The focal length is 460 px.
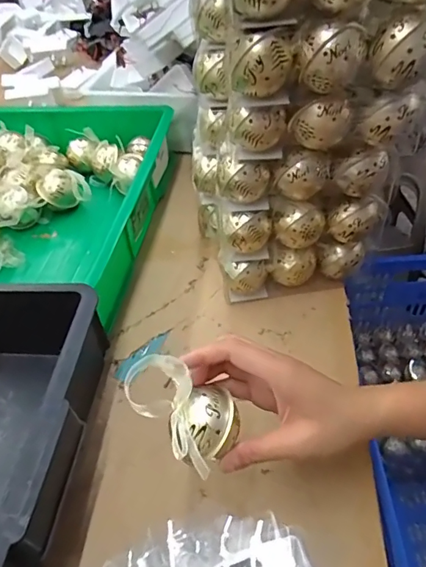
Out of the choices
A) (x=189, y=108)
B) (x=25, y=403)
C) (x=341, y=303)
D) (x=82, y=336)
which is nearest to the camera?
(x=82, y=336)

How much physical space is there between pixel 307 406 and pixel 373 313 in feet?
3.07

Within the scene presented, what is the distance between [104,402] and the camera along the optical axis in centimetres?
46.6

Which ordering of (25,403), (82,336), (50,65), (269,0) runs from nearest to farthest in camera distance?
(269,0) < (82,336) < (25,403) < (50,65)

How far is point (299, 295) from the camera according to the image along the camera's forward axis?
53.1cm

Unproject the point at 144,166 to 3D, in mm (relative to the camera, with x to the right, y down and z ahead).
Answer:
(-91, -156, 609)

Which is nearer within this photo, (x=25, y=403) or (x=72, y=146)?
(x=25, y=403)

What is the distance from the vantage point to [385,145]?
0.42 meters

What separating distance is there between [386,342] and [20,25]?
48.78 inches

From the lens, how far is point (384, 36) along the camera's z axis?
0.35 metres

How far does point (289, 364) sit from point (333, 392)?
0.04m

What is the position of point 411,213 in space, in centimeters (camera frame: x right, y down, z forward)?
(68.4, -24.1, 157.3)

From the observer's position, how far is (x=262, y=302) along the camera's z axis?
533 millimetres

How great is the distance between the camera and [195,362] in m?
0.35

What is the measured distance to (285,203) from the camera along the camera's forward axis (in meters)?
0.47

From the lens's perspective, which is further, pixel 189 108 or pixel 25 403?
pixel 189 108

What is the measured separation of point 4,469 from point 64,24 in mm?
1168

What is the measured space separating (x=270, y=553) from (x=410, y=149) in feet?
1.22

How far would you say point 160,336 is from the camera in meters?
0.51

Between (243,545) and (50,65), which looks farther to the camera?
(50,65)

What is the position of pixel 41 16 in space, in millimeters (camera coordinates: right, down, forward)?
(-445, -695, 1184)

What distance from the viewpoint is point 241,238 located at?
478 mm

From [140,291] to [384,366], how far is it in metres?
0.79
